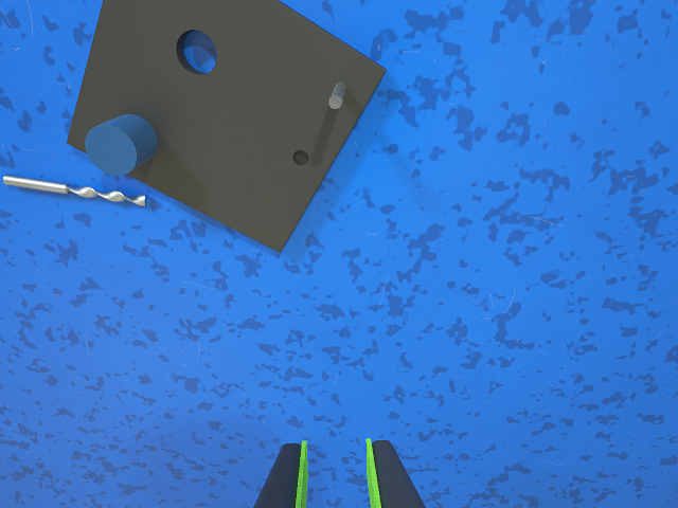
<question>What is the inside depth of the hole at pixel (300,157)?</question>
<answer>approx. 0.003 m</answer>
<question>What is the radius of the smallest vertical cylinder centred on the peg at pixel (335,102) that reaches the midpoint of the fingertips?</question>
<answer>approx. 0.102 m</answer>
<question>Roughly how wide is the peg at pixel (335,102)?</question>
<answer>approx. 0.005 m</answer>
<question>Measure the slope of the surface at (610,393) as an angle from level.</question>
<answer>approx. 0 degrees</answer>
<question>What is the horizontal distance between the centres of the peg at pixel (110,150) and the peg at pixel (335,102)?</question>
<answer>approx. 0.094 m</answer>
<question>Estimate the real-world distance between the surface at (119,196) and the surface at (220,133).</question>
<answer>approx. 0.064 m</answer>
